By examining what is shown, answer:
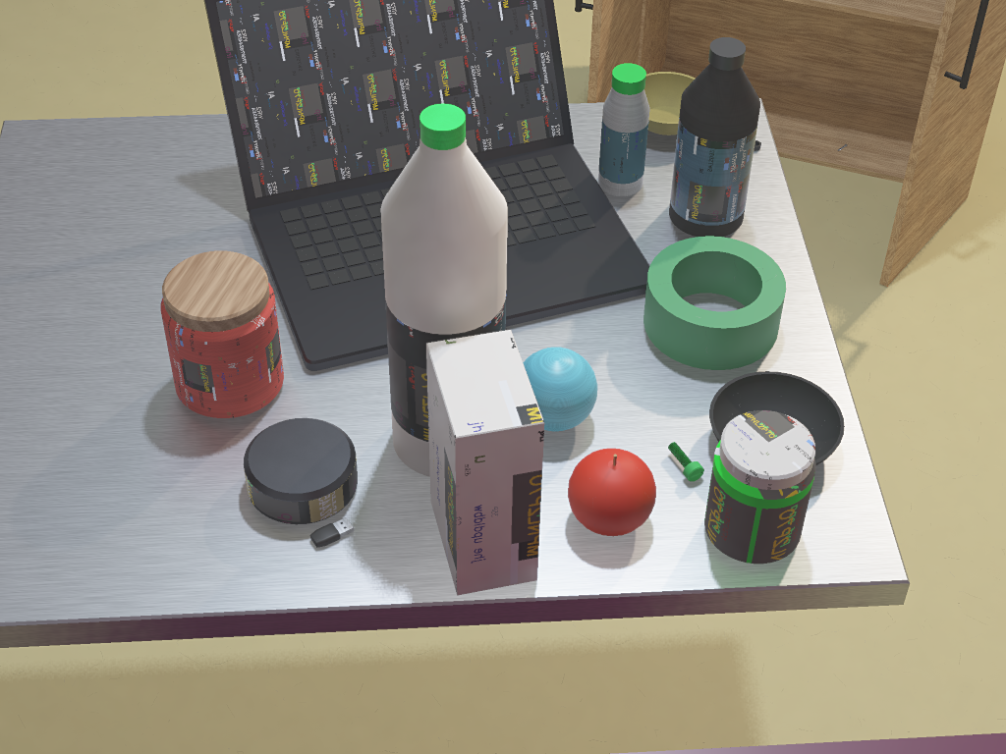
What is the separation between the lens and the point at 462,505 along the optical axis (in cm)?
111.0

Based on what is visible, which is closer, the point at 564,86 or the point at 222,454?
the point at 222,454

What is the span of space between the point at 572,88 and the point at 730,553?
1915 mm

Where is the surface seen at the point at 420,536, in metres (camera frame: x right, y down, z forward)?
(-0.062, 0.120, 1.220)

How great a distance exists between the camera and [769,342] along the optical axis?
1.355 metres

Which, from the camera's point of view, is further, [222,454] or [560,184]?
[560,184]

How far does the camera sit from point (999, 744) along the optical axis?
911mm

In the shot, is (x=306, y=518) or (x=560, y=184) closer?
(x=306, y=518)

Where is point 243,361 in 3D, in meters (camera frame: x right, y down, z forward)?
(-0.201, -0.012, 1.258)

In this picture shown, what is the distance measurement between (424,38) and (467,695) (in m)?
0.919

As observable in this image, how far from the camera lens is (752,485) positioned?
1144 millimetres

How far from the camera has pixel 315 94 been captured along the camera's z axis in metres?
1.463

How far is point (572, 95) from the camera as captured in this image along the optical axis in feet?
9.777

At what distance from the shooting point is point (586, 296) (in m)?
1.394

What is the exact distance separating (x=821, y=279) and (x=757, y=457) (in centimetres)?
153.6

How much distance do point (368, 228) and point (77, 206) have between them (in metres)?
0.274

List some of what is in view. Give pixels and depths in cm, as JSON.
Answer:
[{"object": "can", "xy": [301, 470], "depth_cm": 121.8}, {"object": "jar", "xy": [760, 487], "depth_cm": 114.3}]

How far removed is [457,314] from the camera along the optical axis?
44.84 inches
